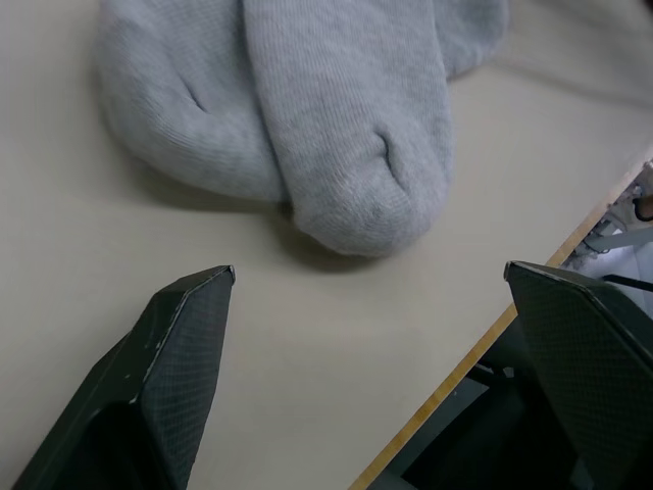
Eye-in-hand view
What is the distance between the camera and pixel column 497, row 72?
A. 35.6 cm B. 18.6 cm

B. 18.6 cm

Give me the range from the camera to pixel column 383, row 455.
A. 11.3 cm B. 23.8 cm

A. 11.3 cm

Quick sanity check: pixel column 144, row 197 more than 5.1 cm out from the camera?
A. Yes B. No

A. Yes

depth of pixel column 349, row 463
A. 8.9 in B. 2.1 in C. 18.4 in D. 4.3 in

D. 4.3 in

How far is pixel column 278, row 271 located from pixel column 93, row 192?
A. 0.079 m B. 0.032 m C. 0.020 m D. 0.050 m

D. 0.050 m

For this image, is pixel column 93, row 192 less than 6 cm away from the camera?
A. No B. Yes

A. No

